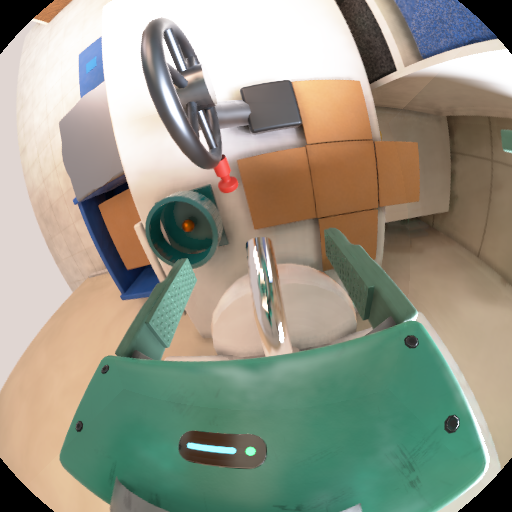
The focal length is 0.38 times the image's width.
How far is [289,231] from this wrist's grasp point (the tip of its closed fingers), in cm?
31.4

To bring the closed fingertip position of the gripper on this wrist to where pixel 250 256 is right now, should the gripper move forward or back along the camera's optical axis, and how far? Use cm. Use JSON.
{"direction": "forward", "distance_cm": 7.6}

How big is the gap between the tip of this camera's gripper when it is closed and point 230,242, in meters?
0.321

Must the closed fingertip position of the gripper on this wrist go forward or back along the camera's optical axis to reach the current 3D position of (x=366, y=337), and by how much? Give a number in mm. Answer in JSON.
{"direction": "back", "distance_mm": 104}

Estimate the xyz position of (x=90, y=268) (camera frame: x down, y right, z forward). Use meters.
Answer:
(0.130, -1.723, 1.533)

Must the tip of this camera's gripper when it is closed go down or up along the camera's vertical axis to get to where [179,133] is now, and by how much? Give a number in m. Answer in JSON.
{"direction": "up", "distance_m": 0.090}

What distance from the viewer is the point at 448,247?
0.673m

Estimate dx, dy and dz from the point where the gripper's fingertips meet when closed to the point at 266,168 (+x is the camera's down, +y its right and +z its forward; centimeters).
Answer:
(-17.3, 2.1, 21.4)

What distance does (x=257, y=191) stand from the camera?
0.383 m

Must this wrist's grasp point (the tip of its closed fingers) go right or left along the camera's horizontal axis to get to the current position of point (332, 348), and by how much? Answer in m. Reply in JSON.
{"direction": "right", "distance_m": 0.019}

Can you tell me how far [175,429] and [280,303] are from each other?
6.80 inches

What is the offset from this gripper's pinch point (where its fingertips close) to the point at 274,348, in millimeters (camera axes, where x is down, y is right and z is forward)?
(101, 20, 53)

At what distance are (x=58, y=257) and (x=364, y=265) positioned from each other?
276.3cm

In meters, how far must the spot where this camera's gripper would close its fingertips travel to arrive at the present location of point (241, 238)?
0.313

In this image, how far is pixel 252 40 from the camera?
0.761ft

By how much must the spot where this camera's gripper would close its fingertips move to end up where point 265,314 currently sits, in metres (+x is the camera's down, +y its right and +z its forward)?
(0.057, 0.009, 0.042)

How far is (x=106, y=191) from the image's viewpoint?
28.71 inches

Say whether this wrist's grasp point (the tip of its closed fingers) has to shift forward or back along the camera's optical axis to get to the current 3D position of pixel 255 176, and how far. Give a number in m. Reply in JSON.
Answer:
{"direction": "forward", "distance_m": 0.222}

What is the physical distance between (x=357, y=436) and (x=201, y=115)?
0.855ft

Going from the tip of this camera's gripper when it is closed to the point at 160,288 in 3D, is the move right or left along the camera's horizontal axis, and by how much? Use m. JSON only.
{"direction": "left", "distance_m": 0.060}
